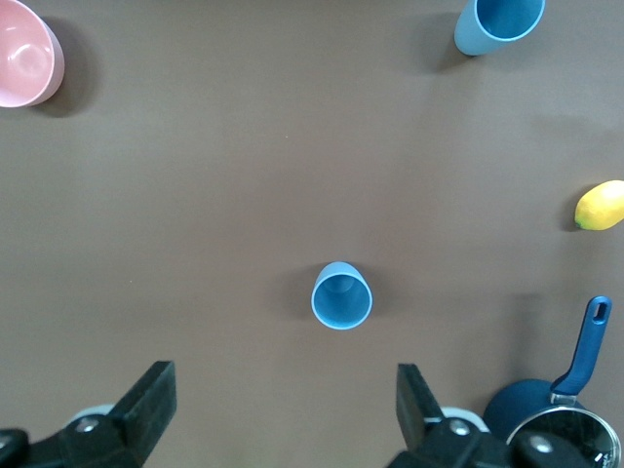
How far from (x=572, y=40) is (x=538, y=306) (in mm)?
391

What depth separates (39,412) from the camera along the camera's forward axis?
646mm

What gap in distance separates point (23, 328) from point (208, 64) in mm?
522

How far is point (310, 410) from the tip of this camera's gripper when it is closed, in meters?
0.526

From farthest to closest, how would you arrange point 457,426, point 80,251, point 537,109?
point 80,251 → point 537,109 → point 457,426

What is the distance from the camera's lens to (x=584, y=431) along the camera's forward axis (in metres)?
0.550

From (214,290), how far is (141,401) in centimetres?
48.9

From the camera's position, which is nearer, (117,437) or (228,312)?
(117,437)

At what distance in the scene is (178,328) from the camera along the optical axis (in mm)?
612

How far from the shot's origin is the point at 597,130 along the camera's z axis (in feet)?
1.774

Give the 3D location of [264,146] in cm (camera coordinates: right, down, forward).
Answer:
(-7.3, -13.1, 55.6)

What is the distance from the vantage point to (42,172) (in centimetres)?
57.0

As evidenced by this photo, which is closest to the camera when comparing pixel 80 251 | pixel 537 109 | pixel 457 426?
pixel 457 426

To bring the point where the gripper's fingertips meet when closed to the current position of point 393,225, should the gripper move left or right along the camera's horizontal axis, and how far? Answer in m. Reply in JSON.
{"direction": "right", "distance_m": 0.131}

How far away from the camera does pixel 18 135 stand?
0.561 metres

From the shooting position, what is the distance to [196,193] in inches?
22.47

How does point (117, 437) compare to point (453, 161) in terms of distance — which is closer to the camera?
point (117, 437)

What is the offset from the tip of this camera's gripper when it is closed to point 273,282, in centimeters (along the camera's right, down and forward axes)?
(-5.3, 1.4, 43.0)

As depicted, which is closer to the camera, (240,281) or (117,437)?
(117,437)

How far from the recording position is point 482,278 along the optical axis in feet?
1.919

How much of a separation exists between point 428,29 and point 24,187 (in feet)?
2.112

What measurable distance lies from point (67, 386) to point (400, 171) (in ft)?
2.149

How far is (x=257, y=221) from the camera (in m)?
0.576

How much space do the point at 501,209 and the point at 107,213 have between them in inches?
23.67

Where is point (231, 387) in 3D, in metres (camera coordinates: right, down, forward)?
(-0.139, 0.255, 0.629)

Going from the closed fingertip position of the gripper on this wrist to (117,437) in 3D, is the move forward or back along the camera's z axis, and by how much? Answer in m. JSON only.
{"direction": "back", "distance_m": 0.057}

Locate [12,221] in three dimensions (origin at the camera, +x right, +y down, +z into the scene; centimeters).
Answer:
(-47.3, -2.1, 58.5)
